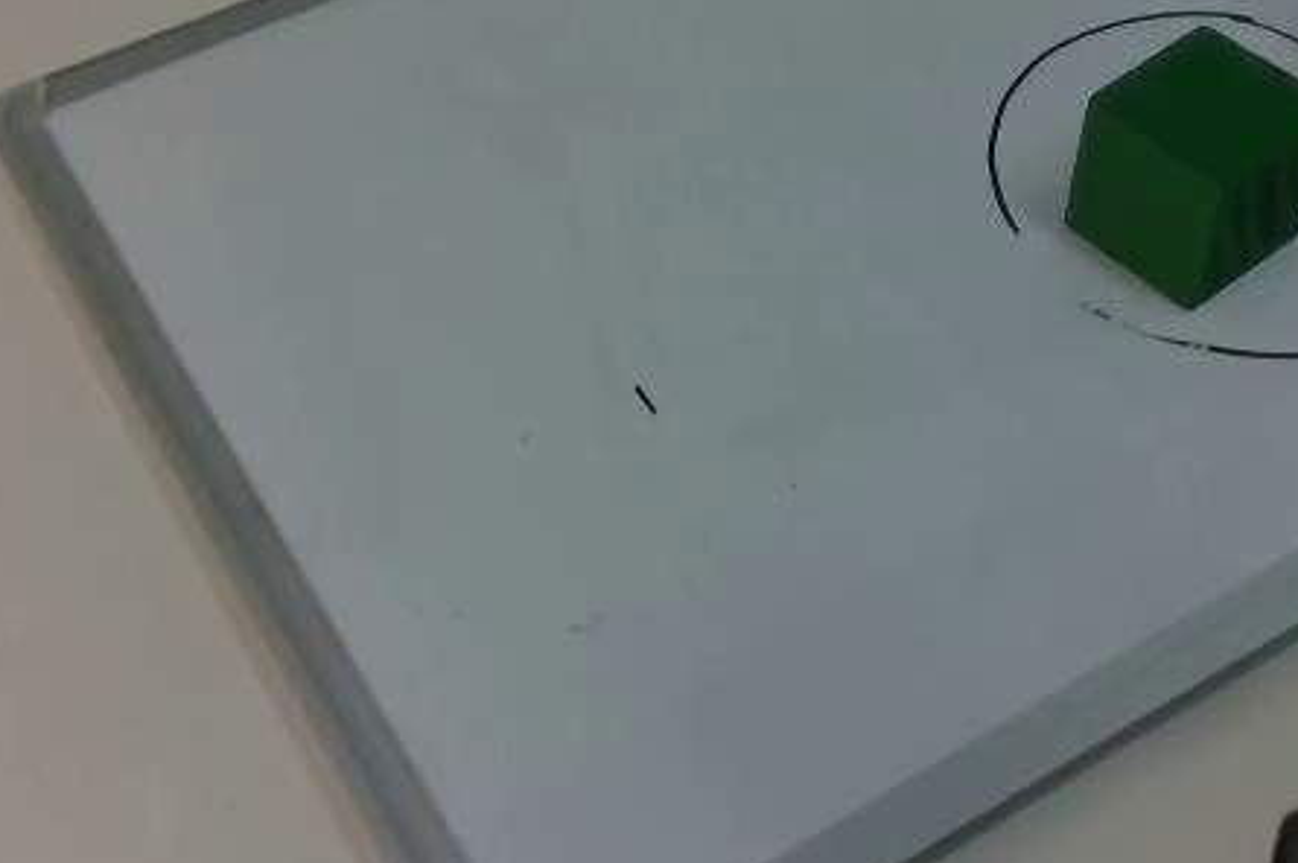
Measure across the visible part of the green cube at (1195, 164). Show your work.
Real span ≈ 6.7 cm
Edge pixels: (1131, 271), (1259, 59)
Span in pixels = √((1259 − 1131)² + (271 − 59)²) = 248 px
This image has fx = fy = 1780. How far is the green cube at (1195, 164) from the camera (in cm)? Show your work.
Depth = focal length × real span ÷ span in pixels = 1780 × 6.7 ÷ 248 = 48.1 cm
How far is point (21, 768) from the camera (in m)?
0.44
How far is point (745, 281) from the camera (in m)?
0.53
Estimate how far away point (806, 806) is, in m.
0.42
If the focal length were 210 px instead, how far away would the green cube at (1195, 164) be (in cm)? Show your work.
Depth = focal length × real span ÷ span in pixels = 210 × 6.7 ÷ 248 = 5.7 cm
